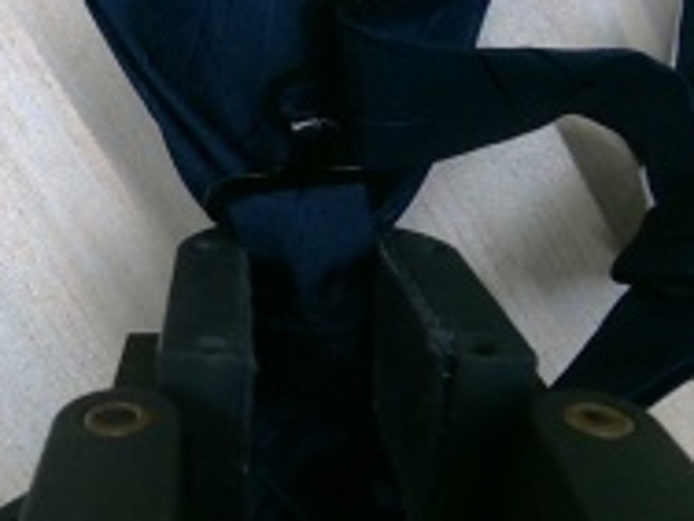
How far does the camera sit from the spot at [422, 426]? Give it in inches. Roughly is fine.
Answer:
3 inches.
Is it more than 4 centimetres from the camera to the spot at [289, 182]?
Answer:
Yep.
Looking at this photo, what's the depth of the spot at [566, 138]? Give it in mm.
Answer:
123 millimetres.
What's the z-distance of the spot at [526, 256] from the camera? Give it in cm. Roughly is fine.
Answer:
13 centimetres.
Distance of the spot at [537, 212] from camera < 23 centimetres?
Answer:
Yep.
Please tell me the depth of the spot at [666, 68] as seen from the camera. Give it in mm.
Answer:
98 millimetres.
